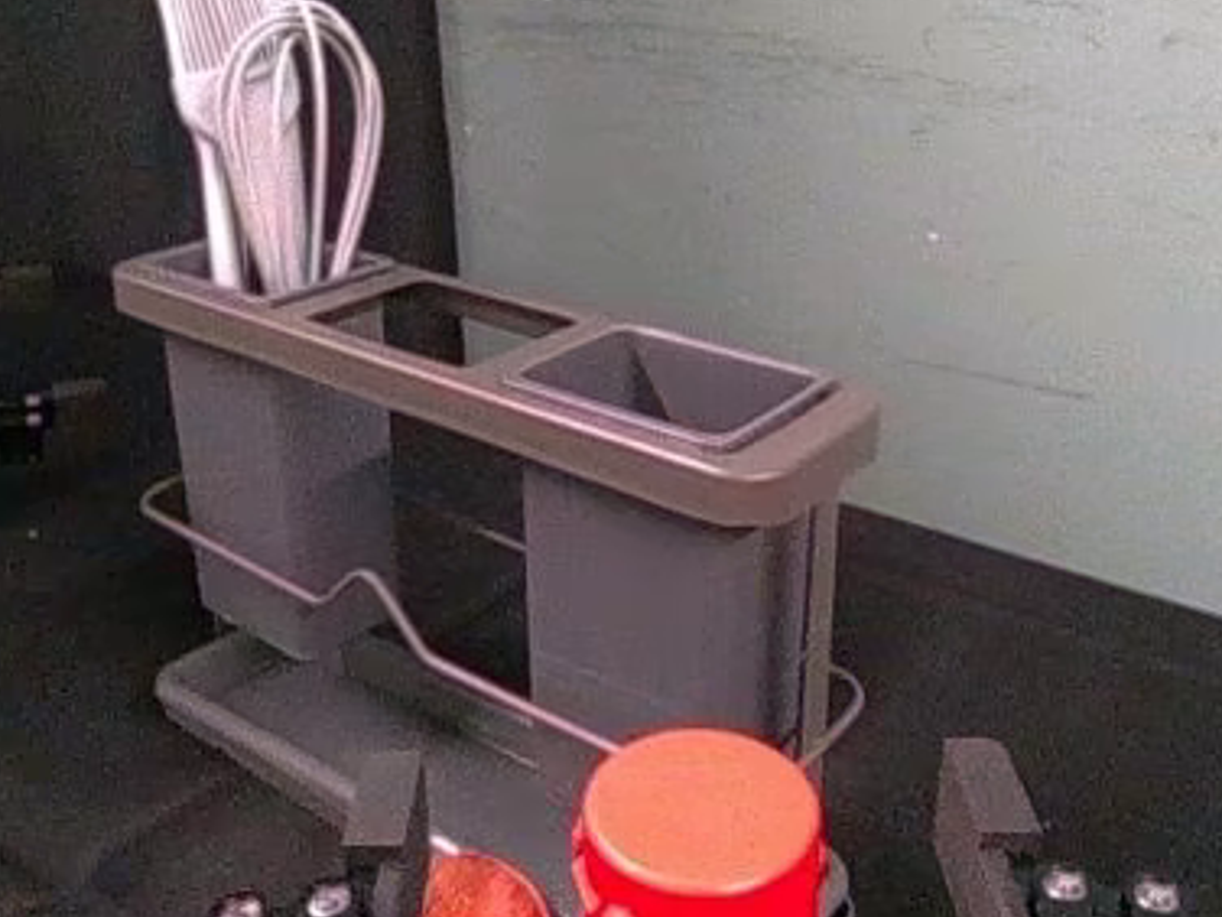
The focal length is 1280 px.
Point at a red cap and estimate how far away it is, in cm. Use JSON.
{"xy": [700, 873], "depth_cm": 13.8}
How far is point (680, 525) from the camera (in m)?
0.280
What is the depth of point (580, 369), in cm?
32.0
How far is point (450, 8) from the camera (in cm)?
102.3
